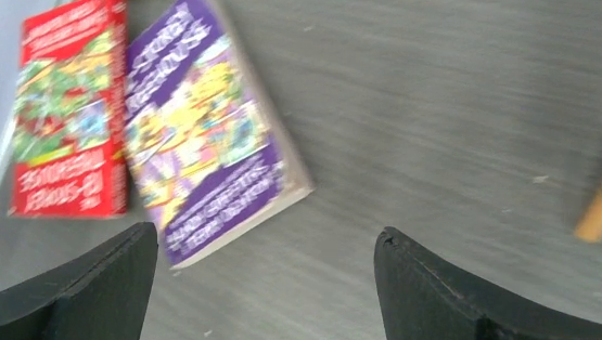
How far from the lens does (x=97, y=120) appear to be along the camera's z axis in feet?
1.302

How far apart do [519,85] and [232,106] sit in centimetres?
20.2

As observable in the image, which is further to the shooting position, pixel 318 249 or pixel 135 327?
pixel 318 249

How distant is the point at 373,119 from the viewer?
1.154ft

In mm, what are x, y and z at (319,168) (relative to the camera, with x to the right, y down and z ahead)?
(13, -1, 360)

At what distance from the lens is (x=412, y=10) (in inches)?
13.93

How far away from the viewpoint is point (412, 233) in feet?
1.084

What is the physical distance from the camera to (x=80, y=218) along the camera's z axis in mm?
434

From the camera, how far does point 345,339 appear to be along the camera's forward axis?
0.335m

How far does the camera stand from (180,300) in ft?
1.263

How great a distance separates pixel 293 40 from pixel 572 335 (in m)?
0.346

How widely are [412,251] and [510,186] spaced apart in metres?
0.224

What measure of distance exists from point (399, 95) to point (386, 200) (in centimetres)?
7.7

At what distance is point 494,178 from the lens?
1.045 feet

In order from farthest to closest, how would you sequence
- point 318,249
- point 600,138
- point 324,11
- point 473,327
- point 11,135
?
1. point 11,135
2. point 324,11
3. point 318,249
4. point 600,138
5. point 473,327

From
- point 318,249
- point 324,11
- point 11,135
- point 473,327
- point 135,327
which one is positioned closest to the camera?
point 473,327

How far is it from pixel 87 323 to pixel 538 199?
290 mm

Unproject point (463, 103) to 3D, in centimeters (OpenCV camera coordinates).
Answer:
(11.2, -4.6, 33.2)

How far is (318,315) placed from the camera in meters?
0.345

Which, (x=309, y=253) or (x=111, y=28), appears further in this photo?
(x=111, y=28)

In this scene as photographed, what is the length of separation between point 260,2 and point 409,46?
0.440 feet

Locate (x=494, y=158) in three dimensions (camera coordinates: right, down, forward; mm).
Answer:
(128, -7, 320)

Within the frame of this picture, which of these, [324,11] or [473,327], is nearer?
[473,327]
